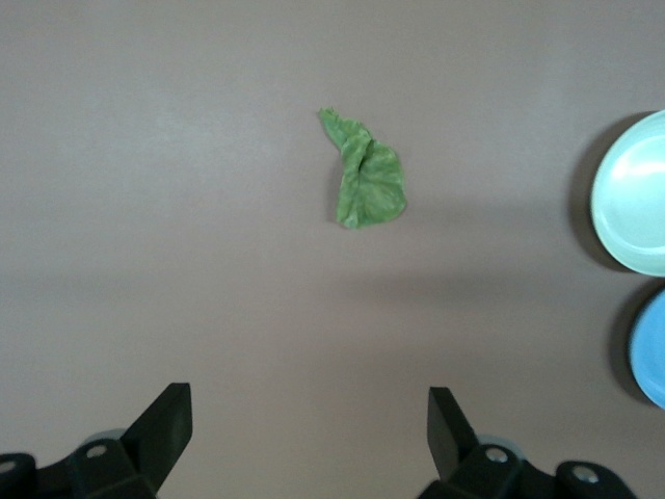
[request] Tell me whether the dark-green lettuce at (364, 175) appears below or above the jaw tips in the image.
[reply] The dark-green lettuce at (364, 175) appears above the jaw tips in the image.
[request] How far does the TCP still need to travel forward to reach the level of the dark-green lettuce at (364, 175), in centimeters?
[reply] 32.9 centimeters from the fingertips.
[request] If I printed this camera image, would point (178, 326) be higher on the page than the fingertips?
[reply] Yes.
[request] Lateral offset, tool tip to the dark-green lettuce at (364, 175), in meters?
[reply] 0.044 meters right or so.
